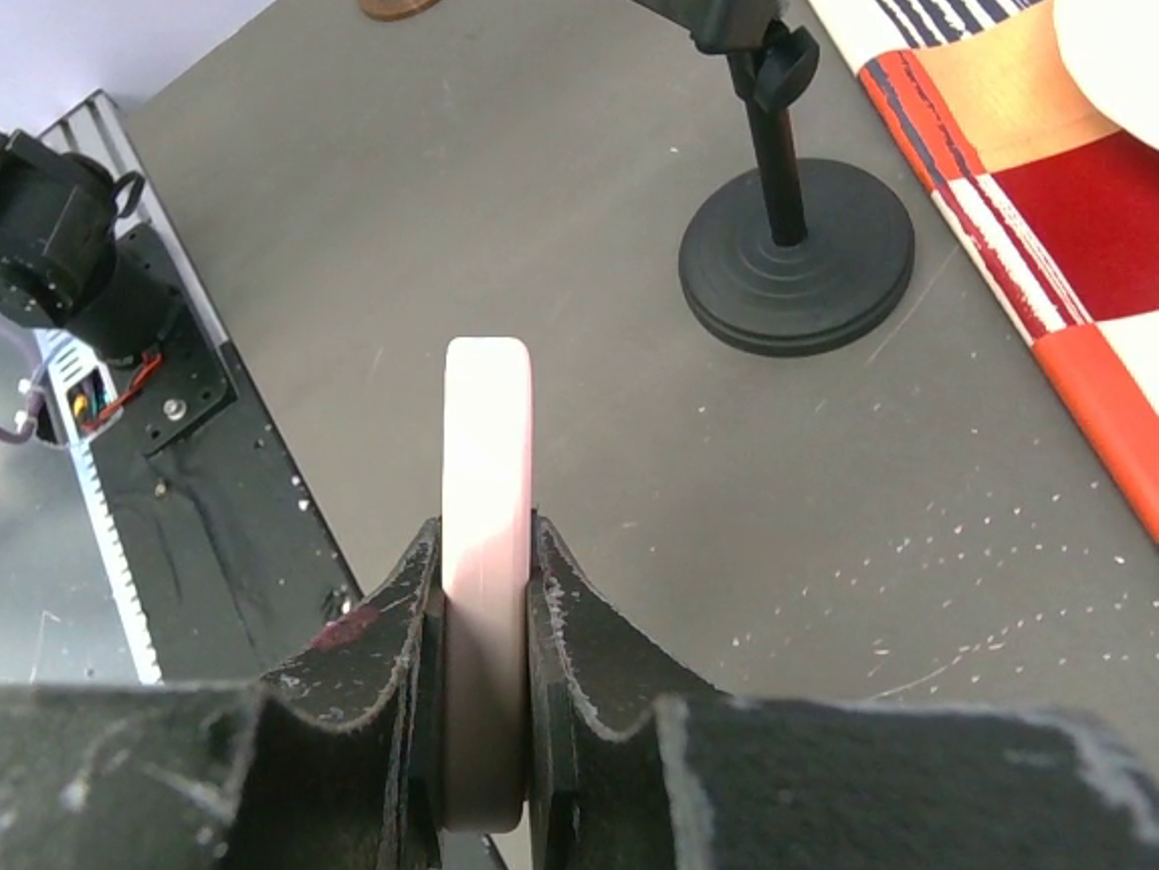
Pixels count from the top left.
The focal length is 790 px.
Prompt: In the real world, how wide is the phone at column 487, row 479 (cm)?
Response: 1.1

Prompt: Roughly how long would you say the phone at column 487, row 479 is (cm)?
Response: 6.7

